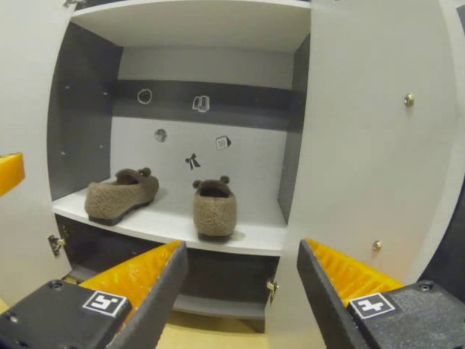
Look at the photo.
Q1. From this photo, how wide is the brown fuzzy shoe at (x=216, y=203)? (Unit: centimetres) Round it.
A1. Something like 7cm.

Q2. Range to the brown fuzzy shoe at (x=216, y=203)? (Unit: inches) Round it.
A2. Around 14in.

